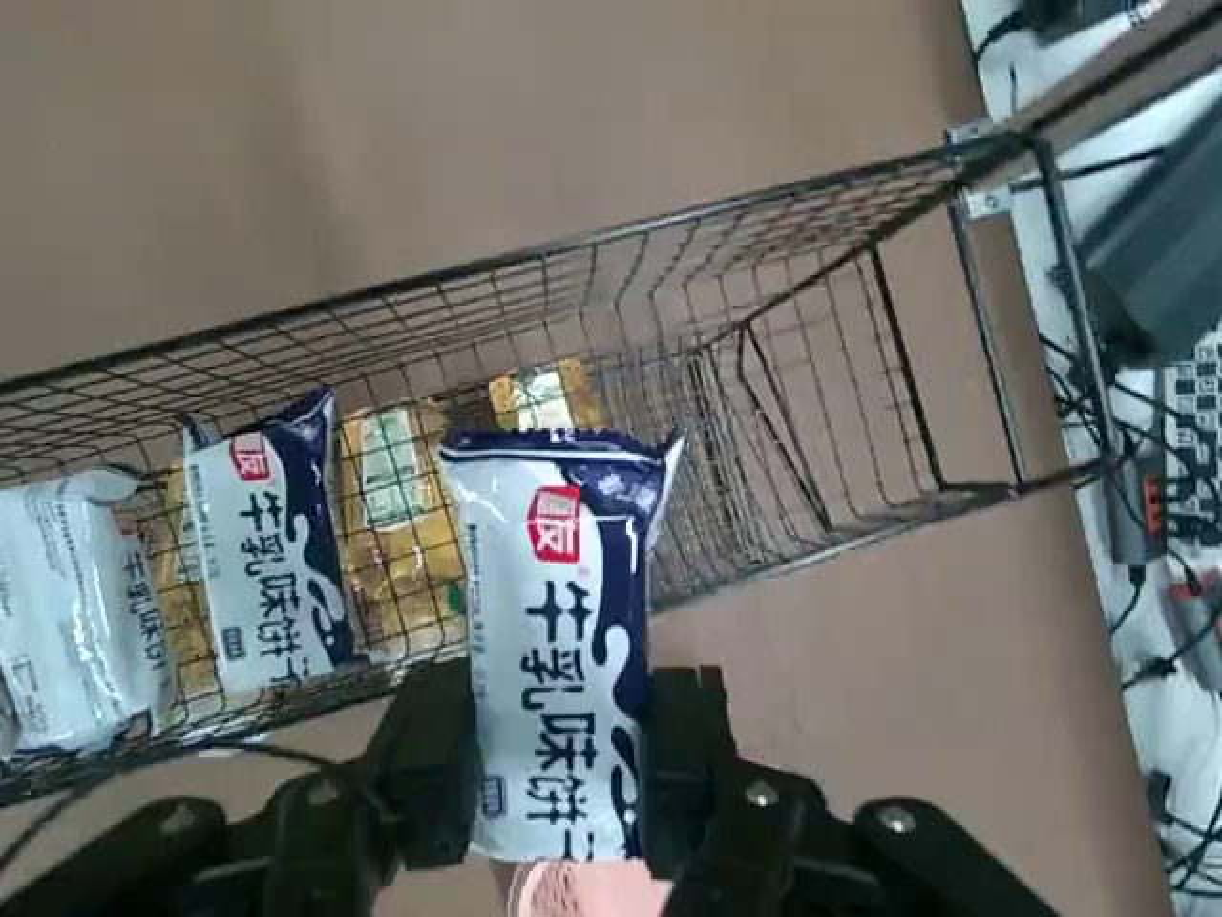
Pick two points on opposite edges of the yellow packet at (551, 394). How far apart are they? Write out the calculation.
Physical size ≈ 5.9 cm
Edges: (489, 394), (592, 394)
Size in the image = 592 − 489 = 103 px
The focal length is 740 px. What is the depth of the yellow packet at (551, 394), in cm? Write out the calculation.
Distance = focal length × physical size ÷ size in the image = 740 × 5.9 ÷ 103 = 42.4 cm
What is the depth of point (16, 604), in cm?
22.3
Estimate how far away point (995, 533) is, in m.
0.652
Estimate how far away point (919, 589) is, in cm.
64.7
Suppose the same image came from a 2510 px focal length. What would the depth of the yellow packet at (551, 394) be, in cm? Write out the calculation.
Distance = focal length × physical size ÷ size in the image = 2510 × 5.9 ÷ 103 = 143.8 cm
